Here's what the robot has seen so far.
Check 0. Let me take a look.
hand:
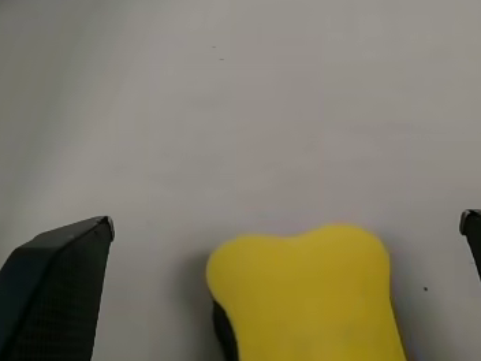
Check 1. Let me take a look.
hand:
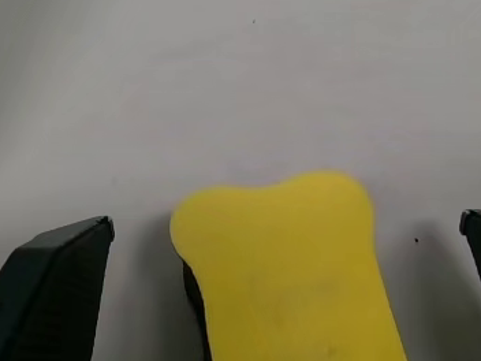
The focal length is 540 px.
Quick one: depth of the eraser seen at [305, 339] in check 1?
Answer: Approx. 0.088 meters
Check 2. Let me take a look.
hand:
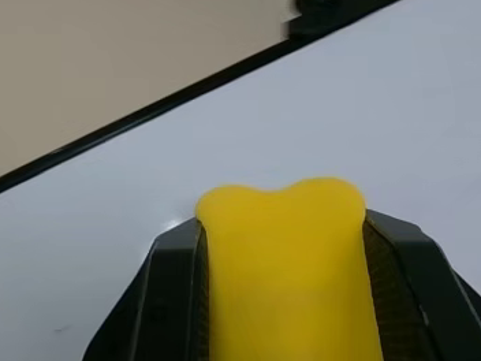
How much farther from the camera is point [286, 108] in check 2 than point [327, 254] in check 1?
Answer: 0.040 meters
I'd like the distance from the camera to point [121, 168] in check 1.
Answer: Approx. 0.125 meters
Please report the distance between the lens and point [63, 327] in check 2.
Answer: Approx. 0.106 meters
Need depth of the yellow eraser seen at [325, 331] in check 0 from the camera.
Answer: Approx. 0.105 meters
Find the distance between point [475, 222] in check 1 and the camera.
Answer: Approx. 0.096 meters
